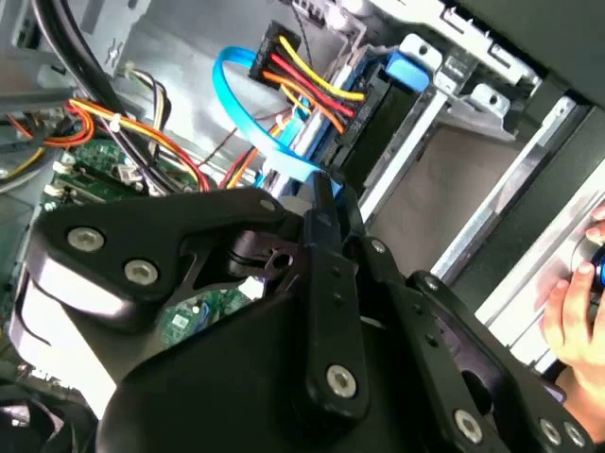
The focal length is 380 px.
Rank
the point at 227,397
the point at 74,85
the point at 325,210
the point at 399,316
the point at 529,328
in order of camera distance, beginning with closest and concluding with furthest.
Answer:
the point at 227,397 < the point at 399,316 < the point at 325,210 < the point at 74,85 < the point at 529,328

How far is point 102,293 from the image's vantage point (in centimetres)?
6.4

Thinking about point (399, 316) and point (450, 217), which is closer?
point (399, 316)

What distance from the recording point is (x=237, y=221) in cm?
9.9

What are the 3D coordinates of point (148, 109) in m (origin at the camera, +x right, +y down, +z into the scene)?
(-0.121, -0.092, 0.295)

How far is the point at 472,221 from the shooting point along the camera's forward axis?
160 mm

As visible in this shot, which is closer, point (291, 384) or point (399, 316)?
point (291, 384)

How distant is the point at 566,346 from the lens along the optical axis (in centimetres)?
37.0

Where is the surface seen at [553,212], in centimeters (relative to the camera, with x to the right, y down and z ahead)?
(10.3, -0.5, 15.2)

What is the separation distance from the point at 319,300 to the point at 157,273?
0.110ft

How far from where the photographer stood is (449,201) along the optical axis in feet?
0.740

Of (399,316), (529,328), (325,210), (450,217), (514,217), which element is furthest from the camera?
(529,328)

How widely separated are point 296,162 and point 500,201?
8.7 centimetres

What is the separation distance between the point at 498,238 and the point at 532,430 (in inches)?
3.72

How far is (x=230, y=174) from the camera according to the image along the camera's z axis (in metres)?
0.248

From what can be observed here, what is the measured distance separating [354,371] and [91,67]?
0.203m

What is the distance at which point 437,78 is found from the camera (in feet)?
0.490

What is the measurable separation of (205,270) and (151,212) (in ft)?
0.085

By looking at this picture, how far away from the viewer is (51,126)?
10.35 inches

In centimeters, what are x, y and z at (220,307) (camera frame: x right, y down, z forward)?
(-7.2, 7.4, 33.2)

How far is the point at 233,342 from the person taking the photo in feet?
0.234

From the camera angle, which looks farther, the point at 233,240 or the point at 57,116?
the point at 57,116

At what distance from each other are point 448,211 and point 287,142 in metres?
0.106
